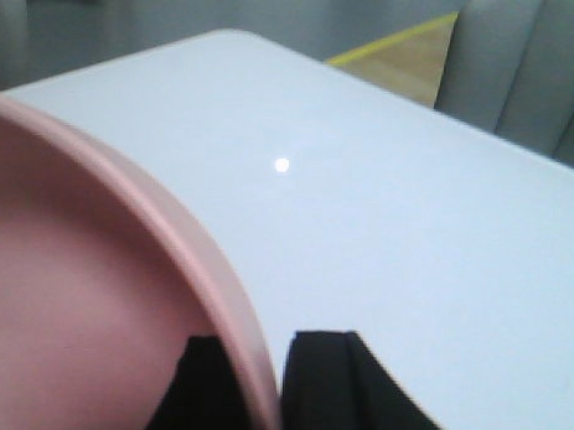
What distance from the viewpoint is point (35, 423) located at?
145 mm

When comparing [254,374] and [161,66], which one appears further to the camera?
[161,66]

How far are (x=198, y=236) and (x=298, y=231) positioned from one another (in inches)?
16.99

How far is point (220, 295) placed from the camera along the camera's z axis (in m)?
0.09

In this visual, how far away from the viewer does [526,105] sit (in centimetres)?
110.7

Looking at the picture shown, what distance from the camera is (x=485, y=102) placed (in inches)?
43.55

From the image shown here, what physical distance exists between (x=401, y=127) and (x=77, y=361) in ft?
2.00

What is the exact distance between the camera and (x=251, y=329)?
3.78 inches

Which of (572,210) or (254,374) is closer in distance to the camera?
(254,374)

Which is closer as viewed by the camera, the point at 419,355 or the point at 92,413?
the point at 92,413

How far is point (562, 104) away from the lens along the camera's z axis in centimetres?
108.6

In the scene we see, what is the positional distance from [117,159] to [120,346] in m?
0.06

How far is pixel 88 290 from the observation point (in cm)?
14.0

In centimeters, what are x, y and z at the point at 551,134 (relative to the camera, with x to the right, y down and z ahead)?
(46.6, -14.3, 111.2)

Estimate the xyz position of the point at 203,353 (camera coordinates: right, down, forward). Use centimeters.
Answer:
(-1.4, 2.4, 10.5)

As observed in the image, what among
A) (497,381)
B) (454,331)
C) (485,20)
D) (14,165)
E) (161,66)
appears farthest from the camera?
(485,20)

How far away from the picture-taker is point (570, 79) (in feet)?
3.50

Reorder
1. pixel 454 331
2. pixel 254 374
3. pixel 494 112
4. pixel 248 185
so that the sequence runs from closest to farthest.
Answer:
1. pixel 254 374
2. pixel 454 331
3. pixel 248 185
4. pixel 494 112

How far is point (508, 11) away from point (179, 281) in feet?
3.42

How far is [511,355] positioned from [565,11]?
2.557 feet

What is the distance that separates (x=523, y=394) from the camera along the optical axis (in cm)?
42.7

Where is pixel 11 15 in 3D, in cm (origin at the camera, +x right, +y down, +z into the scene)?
(-44.9, -32.6, 98.5)
